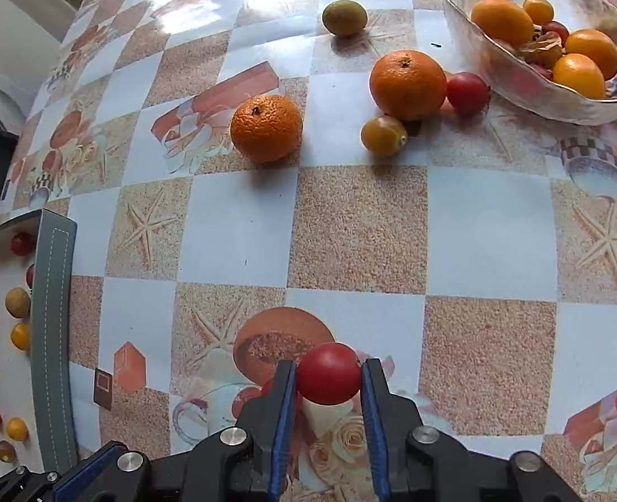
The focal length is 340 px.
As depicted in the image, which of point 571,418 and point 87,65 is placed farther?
point 87,65

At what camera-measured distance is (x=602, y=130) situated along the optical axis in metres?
0.136

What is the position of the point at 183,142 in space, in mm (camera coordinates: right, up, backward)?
(-81, 71, -205)

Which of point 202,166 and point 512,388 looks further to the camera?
point 202,166

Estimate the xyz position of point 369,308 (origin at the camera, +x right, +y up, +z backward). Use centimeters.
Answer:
(2.8, -2.6, -15.3)

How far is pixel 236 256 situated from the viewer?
17.7 cm

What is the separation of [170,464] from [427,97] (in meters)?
0.172

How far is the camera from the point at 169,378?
0.173m

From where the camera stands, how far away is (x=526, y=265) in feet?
0.448

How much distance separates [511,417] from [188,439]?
0.169m

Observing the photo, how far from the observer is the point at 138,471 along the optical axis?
0.059 m

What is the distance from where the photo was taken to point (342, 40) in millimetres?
191

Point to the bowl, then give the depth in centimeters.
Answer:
[548,88], 10.9 centimeters

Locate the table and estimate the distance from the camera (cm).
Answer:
[358, 239], 16.1 cm

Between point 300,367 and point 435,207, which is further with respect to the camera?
point 435,207

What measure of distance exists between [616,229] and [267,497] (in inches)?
7.64

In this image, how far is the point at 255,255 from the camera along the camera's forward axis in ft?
0.570

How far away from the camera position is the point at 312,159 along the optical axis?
17.7cm

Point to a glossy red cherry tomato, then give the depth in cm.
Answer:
[328,373], 10.9 cm

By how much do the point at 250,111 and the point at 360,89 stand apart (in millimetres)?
65

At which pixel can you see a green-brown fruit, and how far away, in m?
(345, 17), 0.174 m
